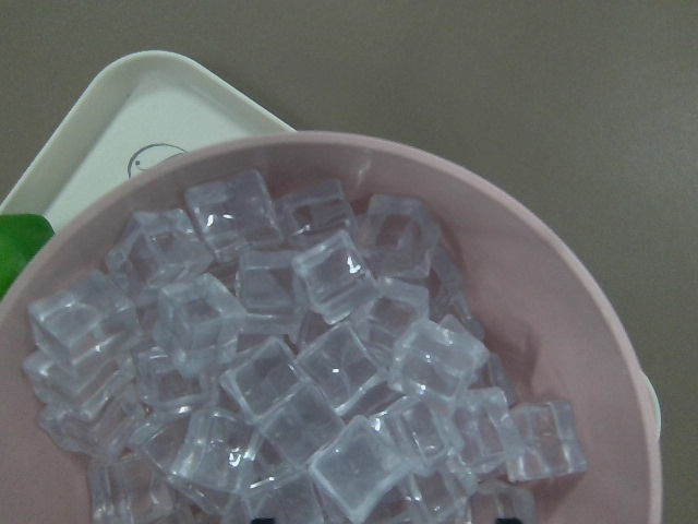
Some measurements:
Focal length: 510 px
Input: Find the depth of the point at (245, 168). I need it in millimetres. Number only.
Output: 153
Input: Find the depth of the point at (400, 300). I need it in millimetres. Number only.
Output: 174
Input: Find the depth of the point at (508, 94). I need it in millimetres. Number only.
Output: 248
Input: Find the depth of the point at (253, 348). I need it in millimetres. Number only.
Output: 165
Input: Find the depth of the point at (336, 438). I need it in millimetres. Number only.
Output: 166
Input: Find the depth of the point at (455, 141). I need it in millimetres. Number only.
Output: 246
